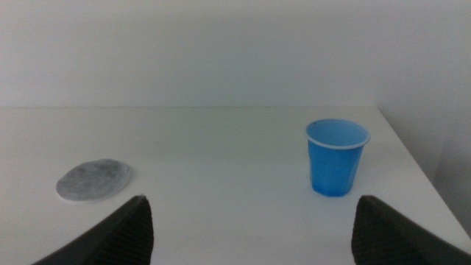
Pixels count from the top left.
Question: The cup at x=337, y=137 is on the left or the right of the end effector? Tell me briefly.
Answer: I'm going with right.

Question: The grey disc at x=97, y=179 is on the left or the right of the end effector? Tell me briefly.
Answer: I'm going with left.

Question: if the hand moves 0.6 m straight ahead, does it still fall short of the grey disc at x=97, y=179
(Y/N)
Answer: N

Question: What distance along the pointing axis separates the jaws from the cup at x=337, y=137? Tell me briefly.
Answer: Approximately 0.279 m.

